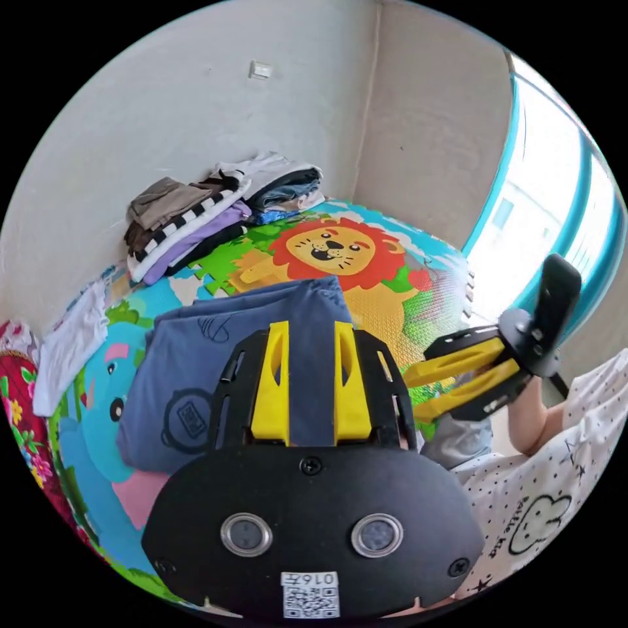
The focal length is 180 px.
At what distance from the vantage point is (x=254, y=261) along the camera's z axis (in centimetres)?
43.7

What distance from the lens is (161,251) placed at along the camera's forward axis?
13.93 inches

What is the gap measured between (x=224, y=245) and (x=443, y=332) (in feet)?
2.019

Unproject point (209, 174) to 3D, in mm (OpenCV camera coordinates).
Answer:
(-437, -593, 530)

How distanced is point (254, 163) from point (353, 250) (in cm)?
58.7

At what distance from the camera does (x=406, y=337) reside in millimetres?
308

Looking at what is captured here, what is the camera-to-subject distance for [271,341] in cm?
10.1

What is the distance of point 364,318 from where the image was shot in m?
0.330

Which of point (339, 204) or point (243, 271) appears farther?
point (339, 204)

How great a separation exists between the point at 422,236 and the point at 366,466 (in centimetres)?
77.1

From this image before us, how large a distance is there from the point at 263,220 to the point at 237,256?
19.7 cm

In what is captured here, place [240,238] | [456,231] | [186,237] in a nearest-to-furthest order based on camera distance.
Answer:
[186,237]
[240,238]
[456,231]

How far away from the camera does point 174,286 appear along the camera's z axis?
1.224 ft

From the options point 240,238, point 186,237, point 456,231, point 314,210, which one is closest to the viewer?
point 186,237

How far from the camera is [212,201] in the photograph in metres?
0.409

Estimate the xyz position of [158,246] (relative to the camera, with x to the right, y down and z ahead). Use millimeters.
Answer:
(-405, -189, 344)

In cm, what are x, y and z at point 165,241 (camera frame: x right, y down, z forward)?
(-39.2, -20.5, 35.3)

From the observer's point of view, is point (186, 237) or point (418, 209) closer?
point (186, 237)

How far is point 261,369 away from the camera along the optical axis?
0.084 m

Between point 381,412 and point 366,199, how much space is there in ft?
5.705

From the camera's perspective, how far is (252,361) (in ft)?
0.289

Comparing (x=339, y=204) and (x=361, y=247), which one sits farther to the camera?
(x=339, y=204)

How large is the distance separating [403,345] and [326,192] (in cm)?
130.9
